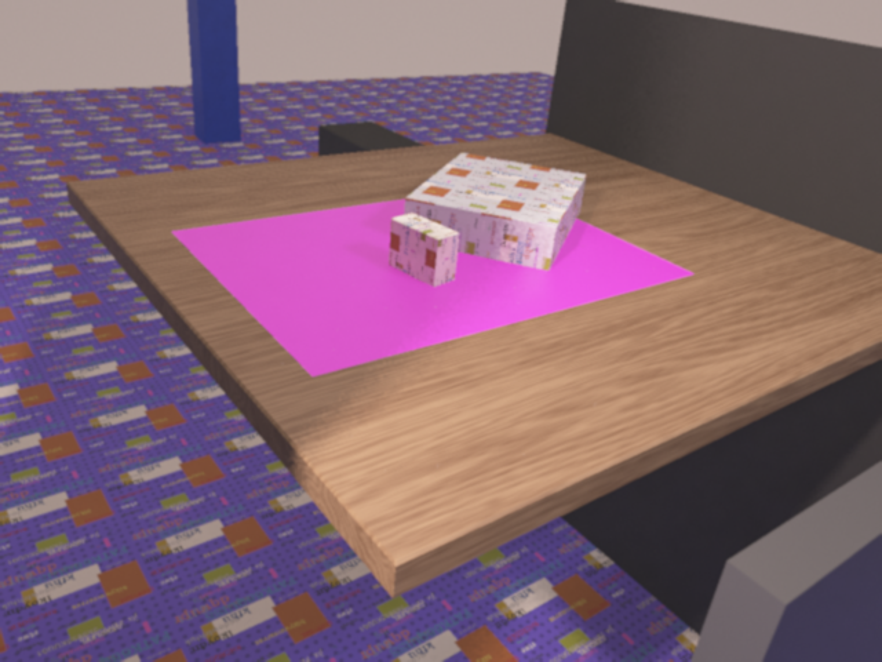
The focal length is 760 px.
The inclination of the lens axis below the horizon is 28 degrees.
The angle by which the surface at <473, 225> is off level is 90 degrees.
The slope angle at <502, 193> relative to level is 0 degrees.
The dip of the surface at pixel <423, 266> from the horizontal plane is 90 degrees.
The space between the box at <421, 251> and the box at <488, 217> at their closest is 1.8 inches.
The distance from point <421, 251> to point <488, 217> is 4.1 inches.
